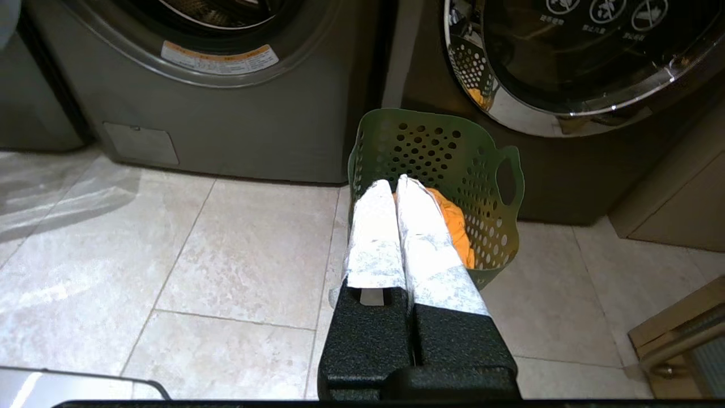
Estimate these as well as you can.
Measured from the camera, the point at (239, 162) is 958 mm away.
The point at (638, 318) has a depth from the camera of 877 mm.
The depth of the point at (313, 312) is 784 mm.
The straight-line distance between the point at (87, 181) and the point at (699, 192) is 1528 mm.
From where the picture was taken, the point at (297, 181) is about 1036 mm away.
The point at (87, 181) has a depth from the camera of 939 mm.
